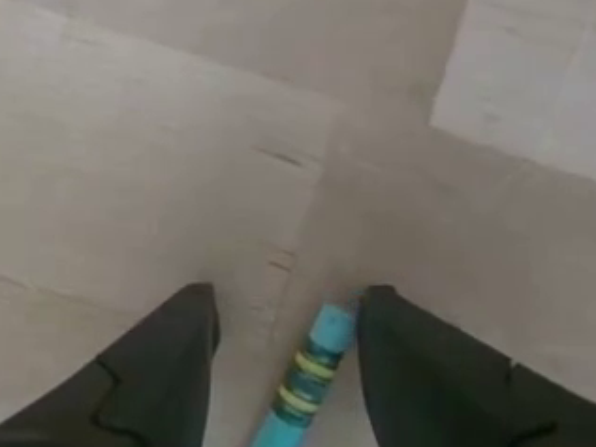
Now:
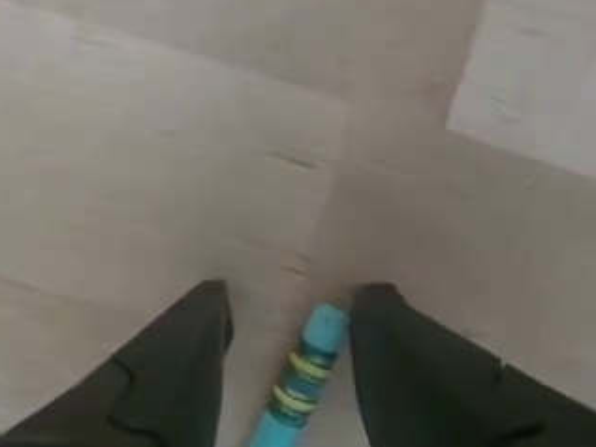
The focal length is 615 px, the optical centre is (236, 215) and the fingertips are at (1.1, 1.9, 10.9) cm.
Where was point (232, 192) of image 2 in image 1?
[222, 191]
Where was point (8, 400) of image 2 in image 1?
out of view
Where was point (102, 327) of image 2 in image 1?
[92, 326]
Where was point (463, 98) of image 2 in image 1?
[446, 95]
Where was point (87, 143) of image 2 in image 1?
[79, 147]
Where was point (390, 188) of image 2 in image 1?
[378, 185]
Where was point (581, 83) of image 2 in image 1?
[563, 82]
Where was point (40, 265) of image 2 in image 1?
[31, 265]
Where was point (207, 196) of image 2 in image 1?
[198, 196]
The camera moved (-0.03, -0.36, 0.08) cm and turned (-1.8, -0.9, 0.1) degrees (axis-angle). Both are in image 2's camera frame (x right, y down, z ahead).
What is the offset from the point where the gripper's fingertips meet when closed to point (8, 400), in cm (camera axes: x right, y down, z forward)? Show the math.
Match in image 1: out of view, so can't triangulate
Estimated depth ≈ 10.3 cm
Right of the camera = (x − centre x) × depth / focal length = (8 − 236) × 10.3 / 615 = -3.8 cm
Down from the camera = (y − centre y) × depth / focal length = (400 − 215) × 10.3 / 615 = 3.1 cm
Offset = (right, down, depth) − fingertips = (-3.8, 3.1, 10.3) − (1.1, 1.9, 10.9) = (-4.9, 1.2, -0.6) cm
Between the fingers? maybe
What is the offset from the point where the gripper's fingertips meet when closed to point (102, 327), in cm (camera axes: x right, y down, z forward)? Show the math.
Match in image 1: (92, 326)
Lens distortion: small
With the camera's turn undone = (92, 326) rotated by (1.8, 0.9, -0.1) degrees = (103, 306)
Disparity in y = 306 − 327 = -21 px
Pixels from centre = 306 − 215 = 91 px
Depth = (focal length × move down − pixels from centre × move ahead) / disparity = (615 × (-0.36) − 91 × 0.08) / (-21) = (-221.4 − 7.28) / (-21) = -228.68 / (-21) = 10.9 cm
Right of the camera = (x − centre x) × depth / focal length = (102 − 236) × 10.9 / 615 = -2.4 cm
Down from the camera = (y − centre y) × depth / focal length = (327 − 215) × 10.9 / 615 = 2.0 cm
Offset = (right, down, depth) − fingertips = (-2.4, 2.0, 10.9) − (1.1, 1.9, 10.9) = (-3.5, 0.1, 0.0) cm
Between the fingers? maybe
